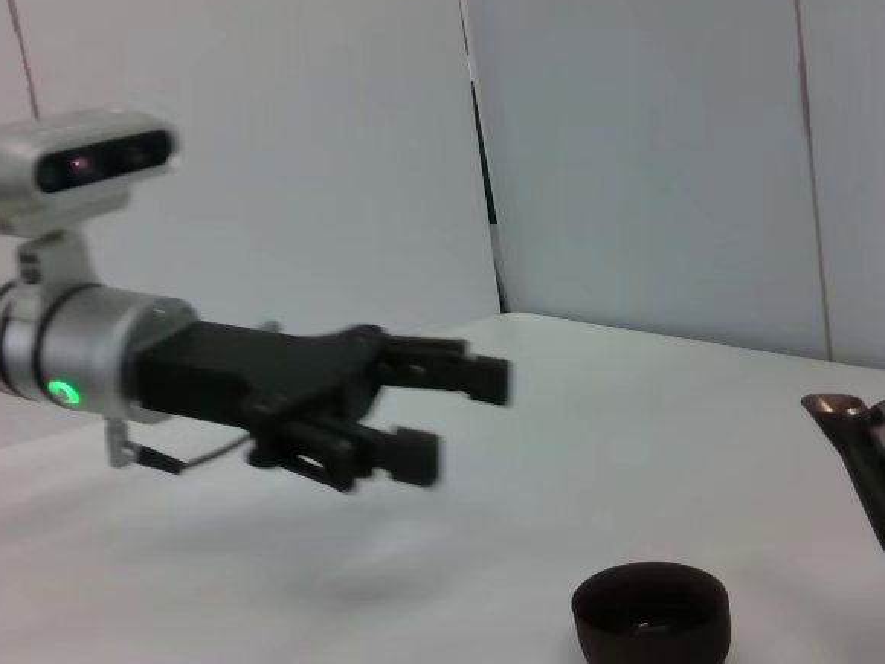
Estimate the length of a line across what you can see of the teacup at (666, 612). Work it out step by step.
Actual span ≈ 5.0 cm
Edge pixels: (572, 612), (730, 612)
Span in pixels = 730 - 572 = 158 px
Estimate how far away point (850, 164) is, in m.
0.603
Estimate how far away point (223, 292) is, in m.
0.876
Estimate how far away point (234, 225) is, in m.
0.872
